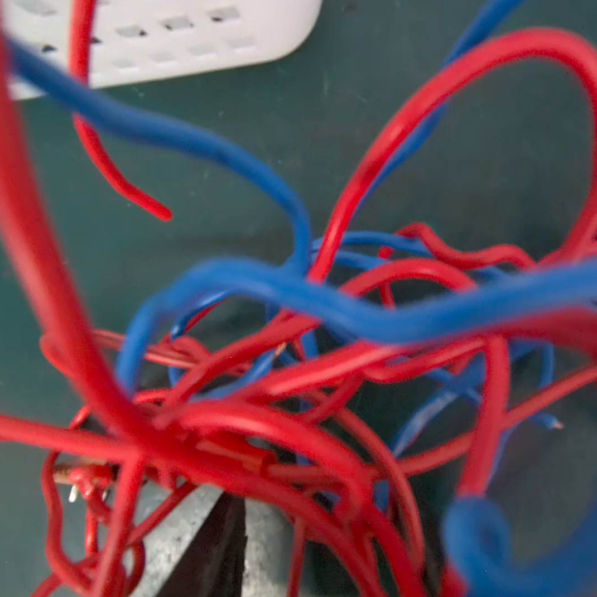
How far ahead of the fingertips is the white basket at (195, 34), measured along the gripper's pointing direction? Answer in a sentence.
Depth-wise, along the approach, the white basket at (195, 34) lies in front of the fingers by 4.4 centimeters.
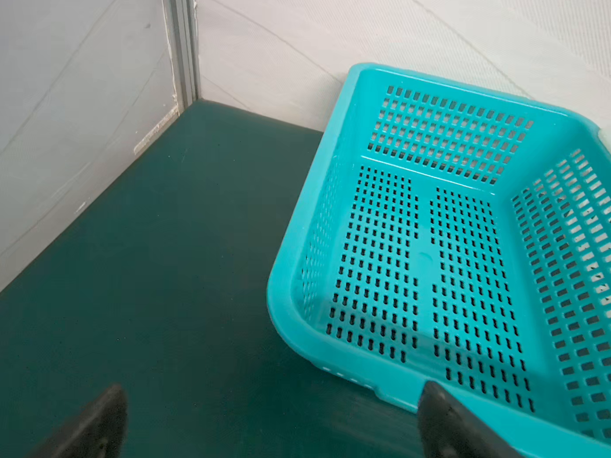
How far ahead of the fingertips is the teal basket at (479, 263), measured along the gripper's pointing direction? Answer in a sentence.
Depth-wise, along the approach, the teal basket at (479, 263) lies in front of the fingers by 19.8 centimeters.
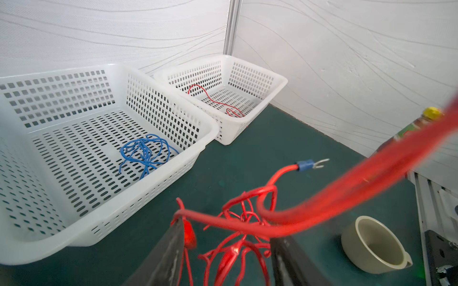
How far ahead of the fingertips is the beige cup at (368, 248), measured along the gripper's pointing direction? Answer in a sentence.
Depth-wise, along the approach, the beige cup at (368, 248) lies in front of the fingers by 7.1 centimeters.
